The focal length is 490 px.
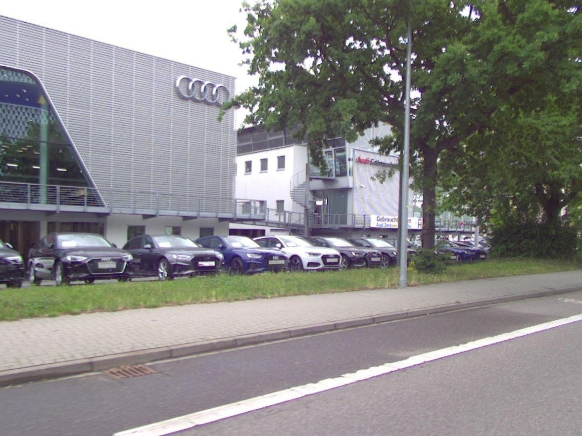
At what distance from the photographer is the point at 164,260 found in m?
13.3

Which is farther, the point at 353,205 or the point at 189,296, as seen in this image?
the point at 353,205

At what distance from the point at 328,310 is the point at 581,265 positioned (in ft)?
62.8

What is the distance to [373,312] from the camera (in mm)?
8997

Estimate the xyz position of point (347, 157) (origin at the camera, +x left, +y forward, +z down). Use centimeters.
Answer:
(-467, 4118, -479)

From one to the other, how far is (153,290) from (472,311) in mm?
6404

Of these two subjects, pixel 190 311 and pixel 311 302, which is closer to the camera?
pixel 190 311

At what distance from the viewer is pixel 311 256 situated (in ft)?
53.8

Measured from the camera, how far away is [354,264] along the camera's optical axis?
16.6 meters

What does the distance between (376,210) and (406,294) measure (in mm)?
32771

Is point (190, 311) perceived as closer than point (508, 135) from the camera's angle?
Yes

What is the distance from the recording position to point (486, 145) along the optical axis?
17.9 metres

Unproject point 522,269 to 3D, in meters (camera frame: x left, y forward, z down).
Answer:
(-8.72, 18.93, 1.89)

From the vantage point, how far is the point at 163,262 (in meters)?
13.6

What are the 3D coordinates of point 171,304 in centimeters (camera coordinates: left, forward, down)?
(214, 870, 150)

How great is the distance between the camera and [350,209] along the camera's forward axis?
41817 millimetres

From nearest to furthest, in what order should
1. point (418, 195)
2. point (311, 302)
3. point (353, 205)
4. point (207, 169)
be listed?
point (311, 302) → point (418, 195) → point (207, 169) → point (353, 205)

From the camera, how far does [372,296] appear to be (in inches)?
427

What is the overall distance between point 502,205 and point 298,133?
12892 mm

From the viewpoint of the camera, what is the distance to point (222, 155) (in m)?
32.8

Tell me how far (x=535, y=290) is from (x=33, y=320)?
11971 mm

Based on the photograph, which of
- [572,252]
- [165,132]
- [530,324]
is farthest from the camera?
[165,132]

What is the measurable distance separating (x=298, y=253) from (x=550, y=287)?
7.49 metres
